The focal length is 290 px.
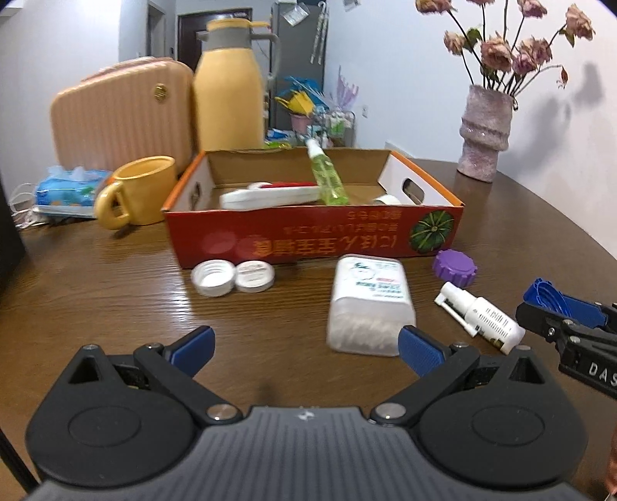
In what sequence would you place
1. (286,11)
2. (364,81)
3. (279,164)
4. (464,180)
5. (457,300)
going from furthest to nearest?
1. (286,11)
2. (364,81)
3. (464,180)
4. (279,164)
5. (457,300)

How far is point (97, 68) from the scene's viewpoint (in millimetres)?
1638

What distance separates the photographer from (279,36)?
227.3 centimetres

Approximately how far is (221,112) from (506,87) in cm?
63.3

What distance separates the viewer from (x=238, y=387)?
19.0 cm

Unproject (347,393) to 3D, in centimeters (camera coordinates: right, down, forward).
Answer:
(2.9, 9.8, 19.0)

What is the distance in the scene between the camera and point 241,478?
39mm

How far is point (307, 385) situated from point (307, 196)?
0.784ft

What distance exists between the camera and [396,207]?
0.920ft

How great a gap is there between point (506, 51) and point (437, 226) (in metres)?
0.397

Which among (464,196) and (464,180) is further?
(464,180)

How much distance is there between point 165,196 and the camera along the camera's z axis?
0.370 meters

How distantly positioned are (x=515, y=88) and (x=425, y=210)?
1.781 feet

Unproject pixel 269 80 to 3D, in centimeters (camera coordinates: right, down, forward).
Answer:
(-7.3, -33.9, 47.7)

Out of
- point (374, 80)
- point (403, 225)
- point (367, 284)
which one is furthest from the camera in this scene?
point (374, 80)

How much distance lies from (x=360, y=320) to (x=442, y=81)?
48.63 inches

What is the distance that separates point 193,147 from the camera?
19.69 inches

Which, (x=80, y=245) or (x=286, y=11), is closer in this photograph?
(x=80, y=245)

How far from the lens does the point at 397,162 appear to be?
0.451m

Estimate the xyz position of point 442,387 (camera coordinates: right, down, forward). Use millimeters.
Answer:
(38, 36, 68)

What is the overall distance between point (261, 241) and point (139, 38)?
3.387 m

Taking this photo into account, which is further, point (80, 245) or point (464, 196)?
point (464, 196)

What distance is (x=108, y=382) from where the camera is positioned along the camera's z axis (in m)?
0.064
